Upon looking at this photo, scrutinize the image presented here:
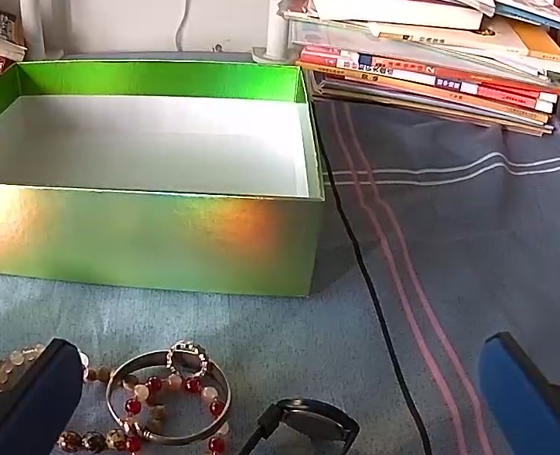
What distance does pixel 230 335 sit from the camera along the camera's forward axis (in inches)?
10.42

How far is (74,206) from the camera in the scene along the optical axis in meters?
0.24

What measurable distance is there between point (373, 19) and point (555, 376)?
13.72 inches

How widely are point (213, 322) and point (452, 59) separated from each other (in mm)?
356

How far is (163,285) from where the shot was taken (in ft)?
0.92

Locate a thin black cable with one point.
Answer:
[402, 383]

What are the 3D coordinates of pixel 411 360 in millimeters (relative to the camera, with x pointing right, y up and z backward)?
(75, -76, -257)

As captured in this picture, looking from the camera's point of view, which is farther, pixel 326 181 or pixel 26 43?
pixel 26 43

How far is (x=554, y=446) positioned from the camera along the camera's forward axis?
0.07 meters

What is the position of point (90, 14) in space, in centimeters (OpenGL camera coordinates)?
(-28.6, 31.6, -62.3)

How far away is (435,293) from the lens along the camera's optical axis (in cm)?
30.0

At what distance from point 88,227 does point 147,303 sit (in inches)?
2.32

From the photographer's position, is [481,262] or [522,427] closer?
[522,427]

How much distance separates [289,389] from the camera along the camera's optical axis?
9.42 inches

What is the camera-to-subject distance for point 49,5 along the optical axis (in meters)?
0.60

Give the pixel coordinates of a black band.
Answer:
[290,445]

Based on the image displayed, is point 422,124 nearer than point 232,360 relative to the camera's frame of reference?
No

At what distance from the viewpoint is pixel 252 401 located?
232 millimetres

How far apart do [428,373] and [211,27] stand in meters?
0.58
